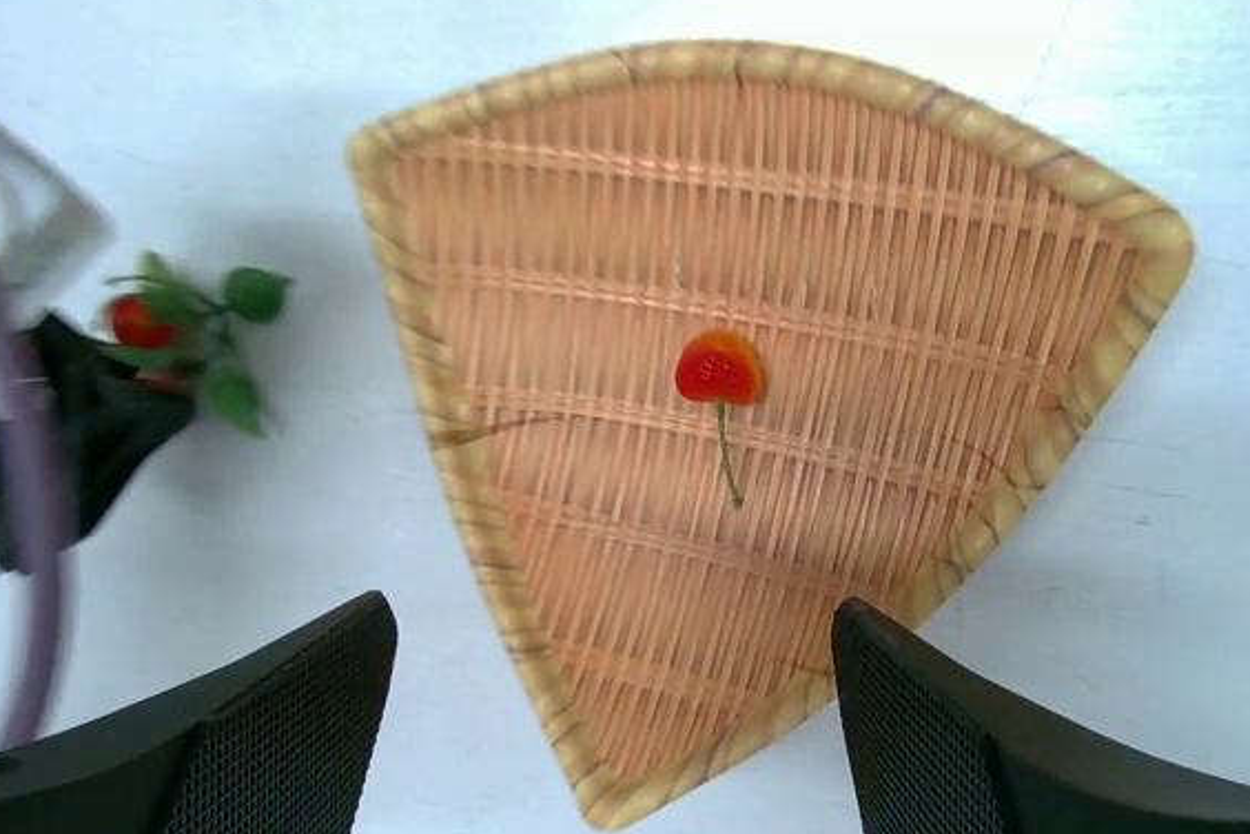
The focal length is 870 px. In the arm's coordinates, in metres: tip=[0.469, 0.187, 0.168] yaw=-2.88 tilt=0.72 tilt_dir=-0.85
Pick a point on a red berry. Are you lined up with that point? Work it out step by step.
Red berry: at (138, 329)
Where the gripper would land, going straight down: (785, 467)
Error right in the image ≈ -0.265 m
Error up in the image ≈ 0.037 m
Image right, in the arm's axes = (cos(yaw), sin(yaw)) = (cos(-2.88), sin(-2.88)) = (-0.966, -0.259)
Image up, in the arm's axes = (-sin(yaw), cos(yaw)) = (0.259, -0.966)
Move = error right × image right + error up × image up = -0.265 × (-0.966, -0.259) + 0.037 × (0.259, -0.966) = (0.266, 0.033) m
New position = tip + move = (0.469, 0.187) + (0.266, 0.033) = (0.735, 0.220) m
Length of the move = √(0.266² + 0.033²) = 0.268 m
Lined up (within 0.02 m)? 0.268 ≥ 0.02, so no
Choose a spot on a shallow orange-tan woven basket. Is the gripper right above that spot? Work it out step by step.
Shallow orange-tan woven basket: at (945, 285)
Where the gripper would land, going straight down: (785, 467)
Error right in the image ≈ 0.044 m
Error up in the image ≈ 0.056 m
Image right, in the arm's axes = (cos(yaw), sin(yaw)) = (cos(-2.88), sin(-2.88)) = (-0.966, -0.259)
Image up, in the arm's axes = (-sin(yaw), cos(yaw)) = (0.259, -0.966)
Move = error right × image right + error up × image up = 0.044 × (-0.966, -0.259) + 0.056 × (0.259, -0.966) = (-0.028, -0.065) m
New position = tip + move = (0.469, 0.187) + (-0.028, -0.065) = (0.441, 0.122) m
Length of the move = √((-0.028)² + (-0.065)²) = 0.071 m
Lined up (within 0.02 m)? 0.071 ≥ 0.02, so no
